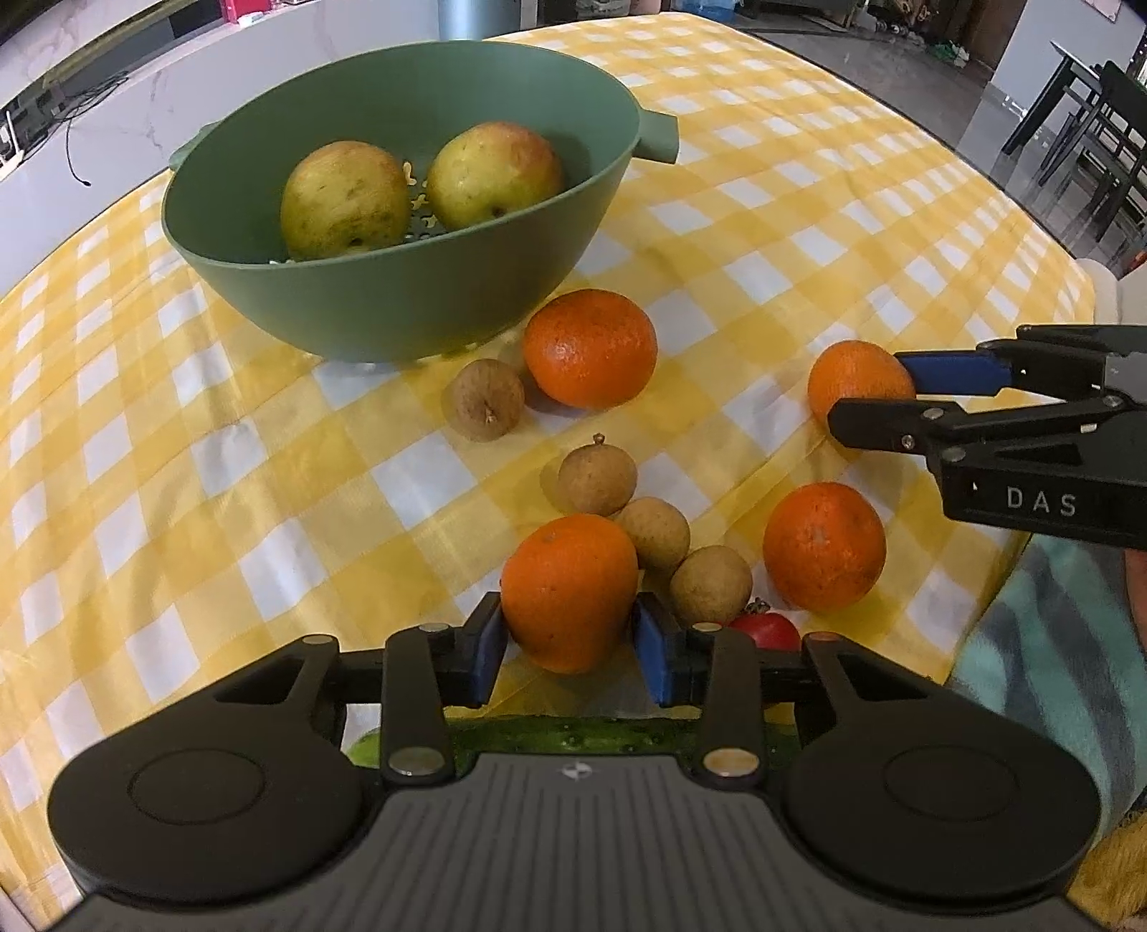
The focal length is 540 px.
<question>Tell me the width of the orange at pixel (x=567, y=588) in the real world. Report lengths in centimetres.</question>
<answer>Roughly 3.5 centimetres.</answer>
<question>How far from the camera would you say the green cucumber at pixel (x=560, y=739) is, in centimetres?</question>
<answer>That's 12.3 centimetres.</answer>
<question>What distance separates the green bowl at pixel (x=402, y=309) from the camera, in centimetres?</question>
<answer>Looks like 15.3 centimetres.</answer>
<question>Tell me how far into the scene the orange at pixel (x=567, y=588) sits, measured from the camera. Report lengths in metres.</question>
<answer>Approximately 0.128 metres.</answer>
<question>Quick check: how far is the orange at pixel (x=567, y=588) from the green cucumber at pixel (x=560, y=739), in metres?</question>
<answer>About 0.039 metres.</answer>
